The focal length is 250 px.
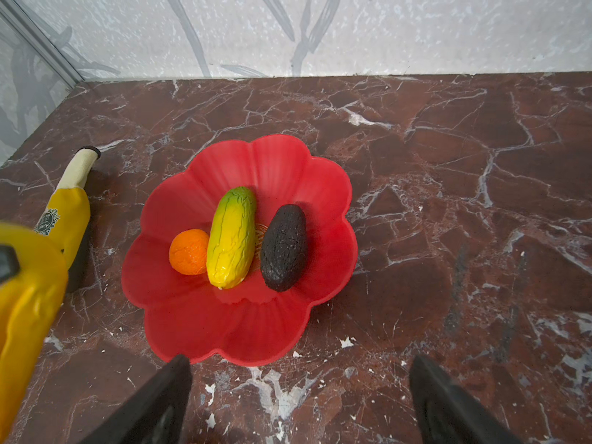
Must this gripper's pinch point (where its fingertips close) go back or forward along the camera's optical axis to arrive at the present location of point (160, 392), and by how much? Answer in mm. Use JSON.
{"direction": "back", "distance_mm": 20}

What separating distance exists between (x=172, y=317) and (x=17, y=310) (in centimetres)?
12.5

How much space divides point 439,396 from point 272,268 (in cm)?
17.6

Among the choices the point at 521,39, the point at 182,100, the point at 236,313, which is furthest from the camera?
the point at 182,100

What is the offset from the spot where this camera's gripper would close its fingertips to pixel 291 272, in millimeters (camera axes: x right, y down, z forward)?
(-4, -5, 145)

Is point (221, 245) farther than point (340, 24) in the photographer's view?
No

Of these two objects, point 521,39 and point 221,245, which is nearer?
point 221,245

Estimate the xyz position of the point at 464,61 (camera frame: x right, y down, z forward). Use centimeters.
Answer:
(26.3, -23.6, 39.1)

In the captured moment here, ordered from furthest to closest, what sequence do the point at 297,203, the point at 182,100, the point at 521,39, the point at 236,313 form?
the point at 182,100 > the point at 521,39 > the point at 297,203 > the point at 236,313

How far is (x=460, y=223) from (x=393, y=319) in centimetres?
12.8

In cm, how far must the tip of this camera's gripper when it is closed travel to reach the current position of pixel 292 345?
11.6

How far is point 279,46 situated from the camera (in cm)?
46.0

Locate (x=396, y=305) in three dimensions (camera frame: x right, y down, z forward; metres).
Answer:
(0.100, 0.079, 0.250)

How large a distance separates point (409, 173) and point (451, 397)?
289 millimetres

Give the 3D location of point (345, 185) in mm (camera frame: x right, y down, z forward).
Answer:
(52, -36, 268)

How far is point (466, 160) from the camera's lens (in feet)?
1.03

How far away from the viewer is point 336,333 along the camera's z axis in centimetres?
24.8

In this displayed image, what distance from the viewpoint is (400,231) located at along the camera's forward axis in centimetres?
28.6

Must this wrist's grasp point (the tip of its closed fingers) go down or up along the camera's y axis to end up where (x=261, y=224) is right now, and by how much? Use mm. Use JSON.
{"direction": "up", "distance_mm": 47}

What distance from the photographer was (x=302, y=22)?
0.42 meters

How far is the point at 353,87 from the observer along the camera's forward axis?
0.42 metres

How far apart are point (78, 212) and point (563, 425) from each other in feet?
1.86

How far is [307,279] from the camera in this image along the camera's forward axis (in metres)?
0.26

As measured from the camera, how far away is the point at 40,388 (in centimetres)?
27.6

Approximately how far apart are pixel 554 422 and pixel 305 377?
195 mm

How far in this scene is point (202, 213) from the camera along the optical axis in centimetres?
33.4

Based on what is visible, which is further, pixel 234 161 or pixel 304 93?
pixel 304 93
